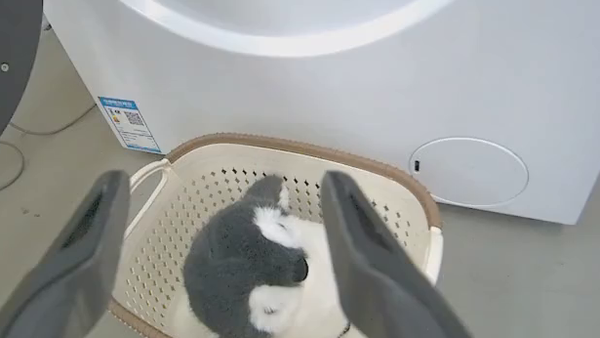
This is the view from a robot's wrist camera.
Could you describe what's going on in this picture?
A gripper with two dark fingers is held over a cream laundry basket that has a grey and white plush toy in it. The basket sits on a grey floor in front of a white appliance that looks like a washing machine.
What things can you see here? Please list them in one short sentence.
I can see a basket, a plush toy, a white appliance with a label, some cable on the floor and two gripper fingers.
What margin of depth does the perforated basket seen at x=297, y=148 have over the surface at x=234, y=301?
Around 13.5 centimetres
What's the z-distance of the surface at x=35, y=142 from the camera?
Around 85.0 centimetres
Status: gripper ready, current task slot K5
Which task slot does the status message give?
Task slot K5
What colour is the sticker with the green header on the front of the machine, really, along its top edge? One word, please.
Blue
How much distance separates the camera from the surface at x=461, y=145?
Around 51.5 centimetres
